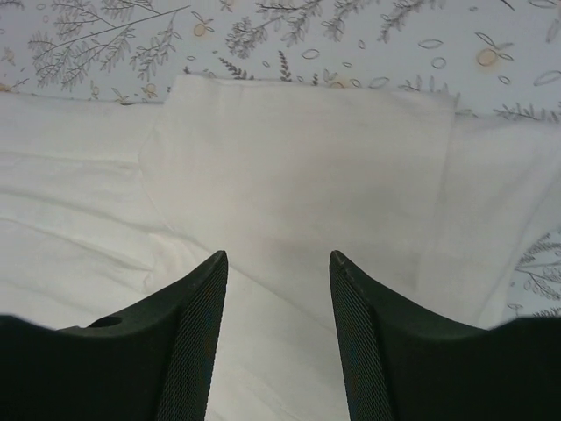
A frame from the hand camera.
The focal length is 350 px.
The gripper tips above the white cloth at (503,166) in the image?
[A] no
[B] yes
[A] no
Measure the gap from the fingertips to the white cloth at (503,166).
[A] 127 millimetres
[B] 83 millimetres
[A] 127 millimetres
